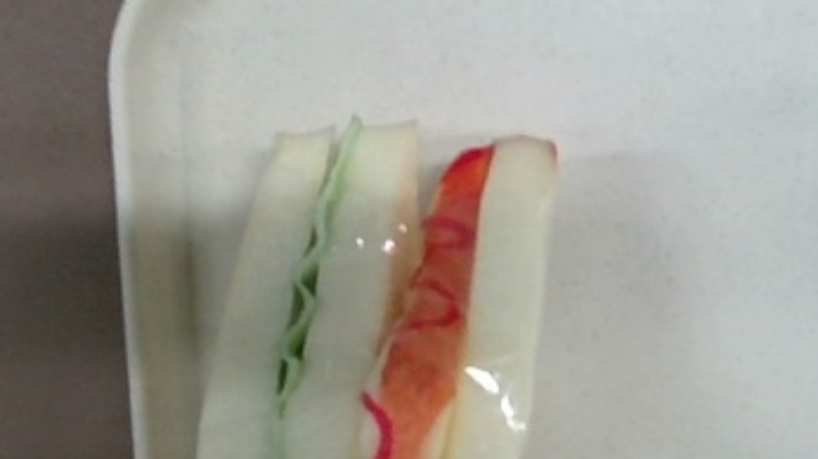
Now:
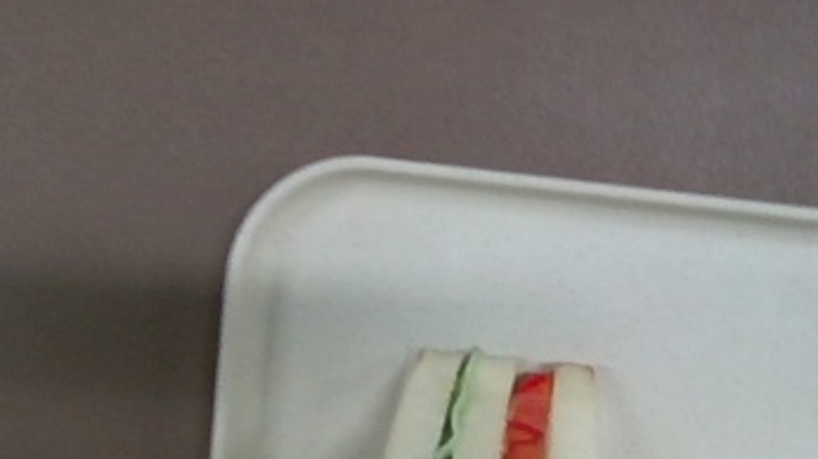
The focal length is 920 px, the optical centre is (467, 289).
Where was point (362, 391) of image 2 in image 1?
hidden
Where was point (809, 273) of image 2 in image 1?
out of view
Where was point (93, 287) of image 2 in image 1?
out of view
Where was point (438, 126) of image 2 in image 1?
out of view
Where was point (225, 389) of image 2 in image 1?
[133, 242]
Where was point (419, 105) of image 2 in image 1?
out of view
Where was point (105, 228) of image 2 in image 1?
out of view
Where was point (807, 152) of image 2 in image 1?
out of view
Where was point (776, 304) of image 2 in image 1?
out of view
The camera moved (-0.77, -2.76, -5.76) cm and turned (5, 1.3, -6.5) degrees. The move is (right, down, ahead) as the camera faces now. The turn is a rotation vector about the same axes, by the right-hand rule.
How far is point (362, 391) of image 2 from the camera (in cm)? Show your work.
Match in image 1: hidden, so can't triangulate
Estimated depth: about 24.7 cm
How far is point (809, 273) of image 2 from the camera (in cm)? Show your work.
Match in image 1: out of view, so can't triangulate
Estimated depth: about 24.5 cm
